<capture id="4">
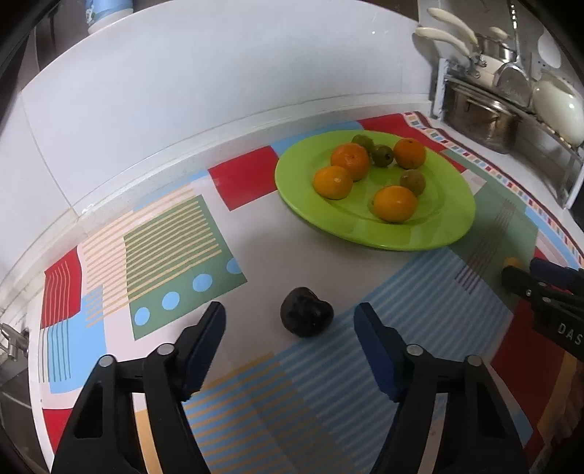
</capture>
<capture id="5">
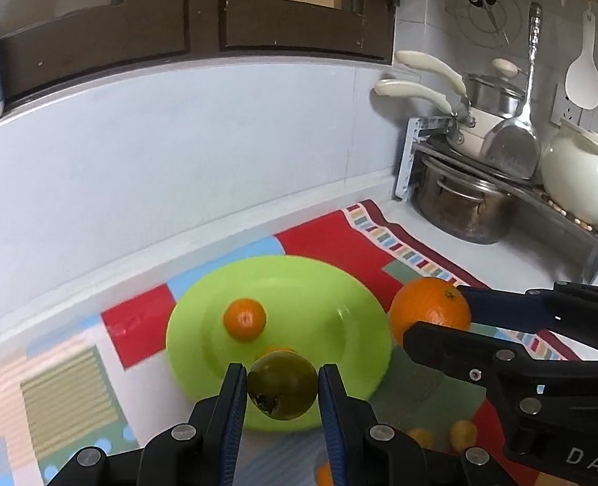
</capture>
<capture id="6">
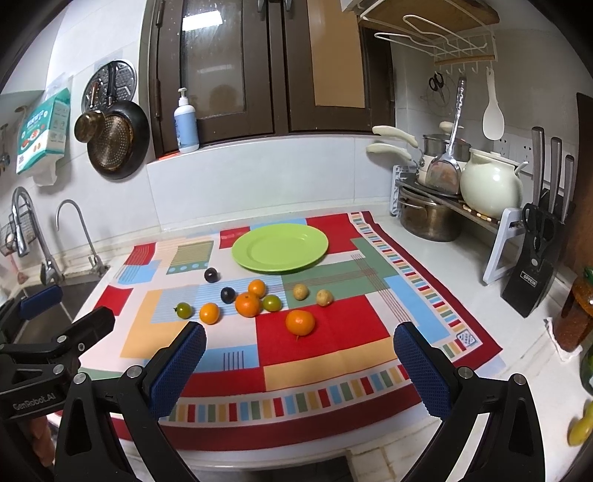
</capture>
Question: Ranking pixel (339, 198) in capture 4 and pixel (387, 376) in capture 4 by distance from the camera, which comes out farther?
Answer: Looking at pixel (339, 198) in capture 4 and pixel (387, 376) in capture 4, the one further back is pixel (339, 198) in capture 4.

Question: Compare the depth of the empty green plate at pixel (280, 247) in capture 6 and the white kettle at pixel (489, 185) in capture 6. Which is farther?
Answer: Of the empty green plate at pixel (280, 247) in capture 6 and the white kettle at pixel (489, 185) in capture 6, the one sitting further away is the empty green plate.

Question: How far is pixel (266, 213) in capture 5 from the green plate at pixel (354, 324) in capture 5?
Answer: The actual distance between pixel (266, 213) in capture 5 and the green plate at pixel (354, 324) in capture 5 is close to 18.9 cm.

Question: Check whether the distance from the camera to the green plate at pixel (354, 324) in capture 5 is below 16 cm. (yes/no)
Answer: No

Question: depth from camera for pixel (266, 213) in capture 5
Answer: Seen from the camera, pixel (266, 213) in capture 5 lies at a depth of 42.0 cm.

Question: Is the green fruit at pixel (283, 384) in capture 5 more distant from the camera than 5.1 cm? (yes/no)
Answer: Yes

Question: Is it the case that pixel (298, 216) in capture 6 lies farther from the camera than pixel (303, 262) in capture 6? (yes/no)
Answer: Yes

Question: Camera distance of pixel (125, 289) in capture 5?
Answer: From where the picture was taken, pixel (125, 289) in capture 5 is about 31.2 cm away.

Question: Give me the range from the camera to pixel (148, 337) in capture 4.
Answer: Pixel (148, 337) in capture 4 appears at a camera distance of 13.6 cm.

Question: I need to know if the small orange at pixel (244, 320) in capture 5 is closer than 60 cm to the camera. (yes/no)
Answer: Yes

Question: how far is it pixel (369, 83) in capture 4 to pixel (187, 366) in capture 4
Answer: Measured in 3D, the distance from pixel (369, 83) in capture 4 to pixel (187, 366) in capture 4 is 43.1 cm.

